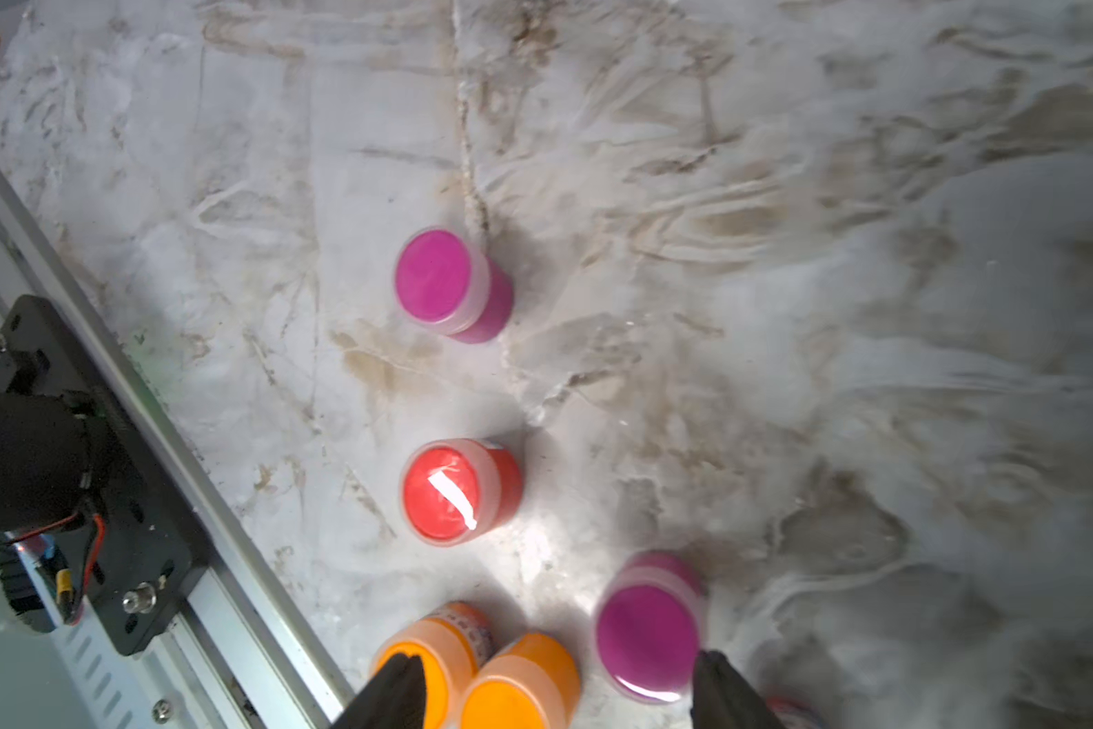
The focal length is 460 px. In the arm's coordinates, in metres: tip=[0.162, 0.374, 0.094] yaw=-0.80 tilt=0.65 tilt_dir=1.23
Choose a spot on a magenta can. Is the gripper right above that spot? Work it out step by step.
Magenta can: at (648, 646)
Where the gripper would land: (606, 615)
Offset right in the image ~ 0.012 m
Offset up in the image ~ -0.006 m
Image right, in the arm's axes = (cos(yaw), sin(yaw)) = (cos(-0.80), sin(-0.80)) = (0.697, -0.717)
Image up, in the arm's axes = (-sin(yaw), cos(yaw)) = (0.717, 0.697)
Move = offset right * image right + offset up * image up = 0.012 * (0.697, -0.717) + (-0.006) * (0.717, 0.697) = (0.004, -0.013) m
Goal = tip + move = (0.162, 0.374) + (0.004, -0.013) = (0.166, 0.361) m
Length of the move = sqrt(0.004**2 + (-0.013)**2) = 0.014 m
Lined up (within 0.02 m)? 0.014 < 0.02, so yes
